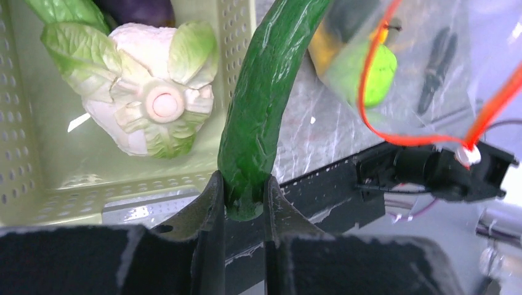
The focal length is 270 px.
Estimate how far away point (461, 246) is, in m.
0.605
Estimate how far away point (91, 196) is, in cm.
24.5
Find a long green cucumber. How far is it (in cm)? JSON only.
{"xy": [264, 93], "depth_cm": 10.9}
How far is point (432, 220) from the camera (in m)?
0.540
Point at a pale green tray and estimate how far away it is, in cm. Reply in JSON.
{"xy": [18, 153], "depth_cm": 21.6}
